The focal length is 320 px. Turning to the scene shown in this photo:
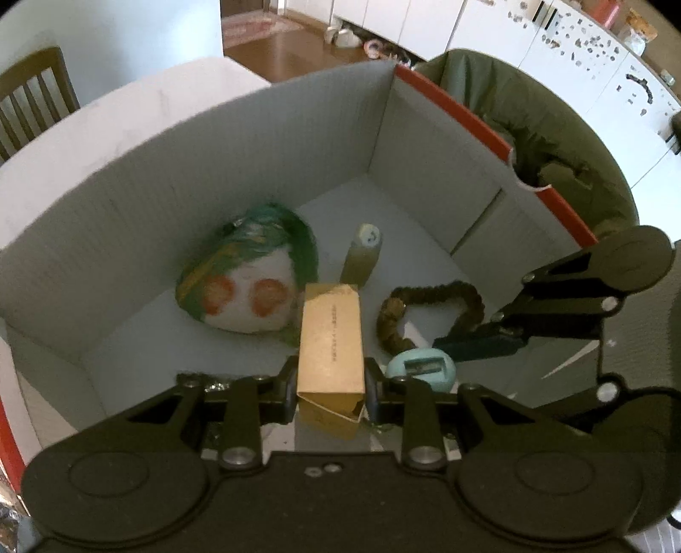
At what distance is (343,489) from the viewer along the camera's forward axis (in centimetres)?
4.9

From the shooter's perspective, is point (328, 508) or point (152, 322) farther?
point (152, 322)

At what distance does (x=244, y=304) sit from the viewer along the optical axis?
0.16m

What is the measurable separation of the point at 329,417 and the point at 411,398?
46 mm

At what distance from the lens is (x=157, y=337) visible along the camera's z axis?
173 millimetres

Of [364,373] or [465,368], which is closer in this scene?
[364,373]

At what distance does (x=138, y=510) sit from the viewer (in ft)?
0.12

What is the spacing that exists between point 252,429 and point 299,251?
0.13 meters

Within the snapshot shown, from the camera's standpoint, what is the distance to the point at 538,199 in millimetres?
149

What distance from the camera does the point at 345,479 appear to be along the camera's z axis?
0.05m

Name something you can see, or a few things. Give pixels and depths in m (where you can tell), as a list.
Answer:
- brown scrunchie (430, 311)
- wooden chair (34, 102)
- white table (128, 102): 0.255 m
- yellow-brown carton (330, 340): 0.130 m
- sharpener (422, 368)
- grey cardboard box (213, 170)

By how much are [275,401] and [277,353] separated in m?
0.11

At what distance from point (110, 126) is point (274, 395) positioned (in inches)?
13.49

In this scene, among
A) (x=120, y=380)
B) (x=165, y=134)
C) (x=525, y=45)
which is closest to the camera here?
(x=165, y=134)

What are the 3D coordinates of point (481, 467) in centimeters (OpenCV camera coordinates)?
(2.7, 3.6, 5.1)

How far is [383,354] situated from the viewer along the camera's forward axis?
195 mm

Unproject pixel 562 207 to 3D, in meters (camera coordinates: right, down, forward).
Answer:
(0.120, -0.044, 0.139)

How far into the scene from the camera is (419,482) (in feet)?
0.17
